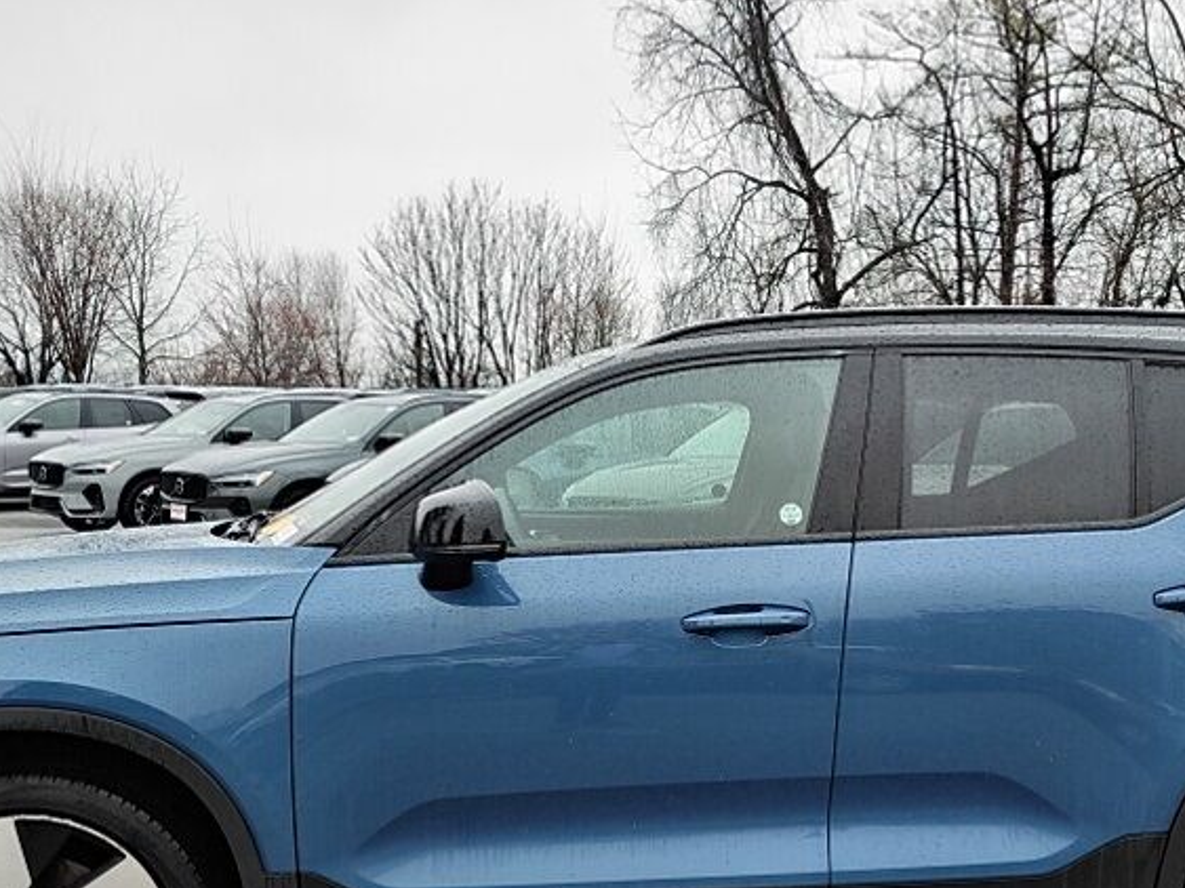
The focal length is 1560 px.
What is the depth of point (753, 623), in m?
2.990
